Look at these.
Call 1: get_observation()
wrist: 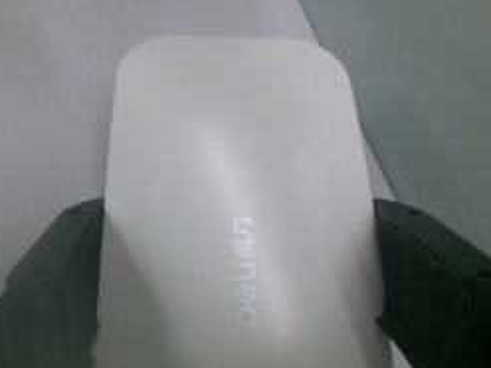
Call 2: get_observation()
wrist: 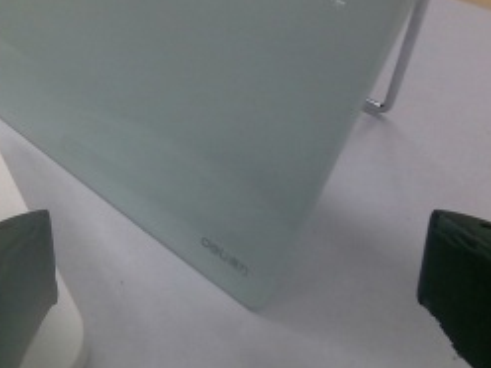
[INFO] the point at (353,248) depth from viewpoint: 186 millimetres
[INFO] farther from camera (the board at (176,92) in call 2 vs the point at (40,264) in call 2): The board at (176,92) in call 2
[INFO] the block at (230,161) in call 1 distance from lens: 90 millimetres
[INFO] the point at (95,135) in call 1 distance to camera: 135 millimetres
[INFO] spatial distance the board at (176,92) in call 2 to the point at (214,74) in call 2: 17 millimetres
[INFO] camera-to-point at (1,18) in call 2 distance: 194 millimetres
